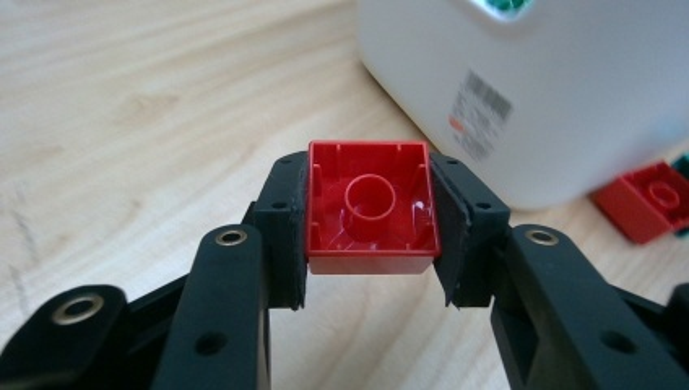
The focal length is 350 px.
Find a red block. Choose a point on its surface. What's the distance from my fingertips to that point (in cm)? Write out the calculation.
Where the fingertips would meet: pixel (360, 179), depth: about 10.8 cm
Red block: pixel (371, 229), depth: about 9.7 cm
Ahead = object depth - fingertip depth = 9.7 - 10.8 = -1.1 cm
Right of the fingertips: about 0.3 cm
Down from the fingertips: about 1.4 cm
Distance = sqrt(ahead^2 + right^2 + down^2) = sqrt((-1.1)^2 + 0.3^2 + 1.4^2) = 1.8 cm
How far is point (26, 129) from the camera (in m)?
0.196
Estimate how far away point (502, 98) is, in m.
0.136
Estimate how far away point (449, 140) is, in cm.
17.7
